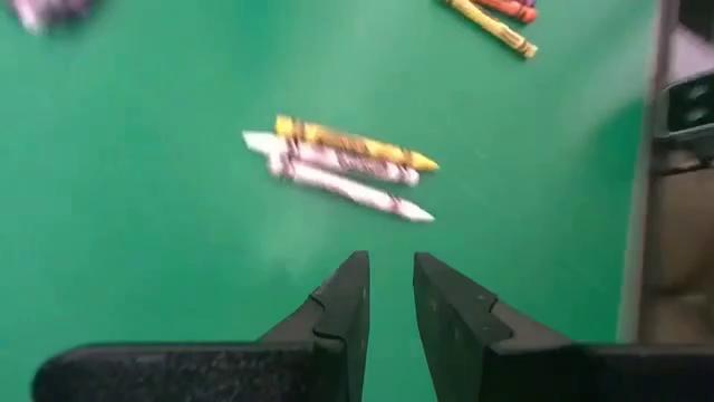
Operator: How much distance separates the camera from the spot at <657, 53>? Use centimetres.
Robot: 28.9 cm
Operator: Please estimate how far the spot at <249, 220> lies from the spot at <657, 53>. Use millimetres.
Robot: 341 mm
